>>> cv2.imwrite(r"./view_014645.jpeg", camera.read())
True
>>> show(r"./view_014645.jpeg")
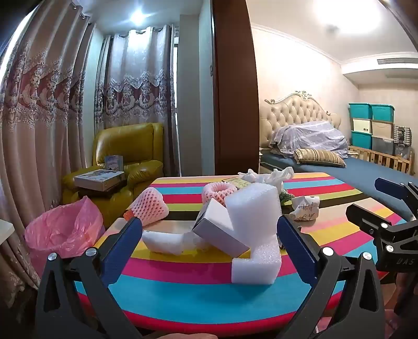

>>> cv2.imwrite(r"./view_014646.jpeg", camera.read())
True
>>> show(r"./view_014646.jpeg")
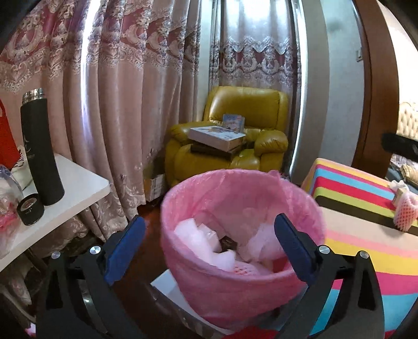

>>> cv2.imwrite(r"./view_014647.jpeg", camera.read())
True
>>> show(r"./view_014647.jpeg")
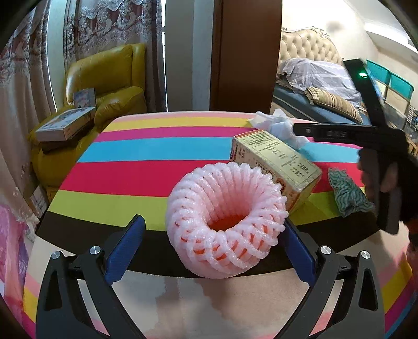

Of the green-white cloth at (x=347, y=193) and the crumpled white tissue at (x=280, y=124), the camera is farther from the crumpled white tissue.
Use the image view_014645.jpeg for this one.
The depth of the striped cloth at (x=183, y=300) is 159mm.
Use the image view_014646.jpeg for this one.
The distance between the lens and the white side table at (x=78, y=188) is 258mm.
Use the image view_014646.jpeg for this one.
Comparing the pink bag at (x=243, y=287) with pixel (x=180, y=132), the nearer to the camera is the pink bag at (x=243, y=287).
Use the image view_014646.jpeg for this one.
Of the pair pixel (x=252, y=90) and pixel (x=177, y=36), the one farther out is pixel (x=252, y=90).
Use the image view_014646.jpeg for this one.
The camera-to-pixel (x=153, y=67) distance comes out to 931mm.
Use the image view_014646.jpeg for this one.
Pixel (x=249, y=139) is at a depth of 1292mm.
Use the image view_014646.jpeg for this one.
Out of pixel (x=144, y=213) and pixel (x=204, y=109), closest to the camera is pixel (x=144, y=213).
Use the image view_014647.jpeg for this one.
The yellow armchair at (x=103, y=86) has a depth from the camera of 953mm.
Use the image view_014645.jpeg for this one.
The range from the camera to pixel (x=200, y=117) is 1632mm.
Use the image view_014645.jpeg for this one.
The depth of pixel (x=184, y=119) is 1624mm.
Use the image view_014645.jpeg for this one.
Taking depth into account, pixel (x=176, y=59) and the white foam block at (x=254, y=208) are 2010mm apart.
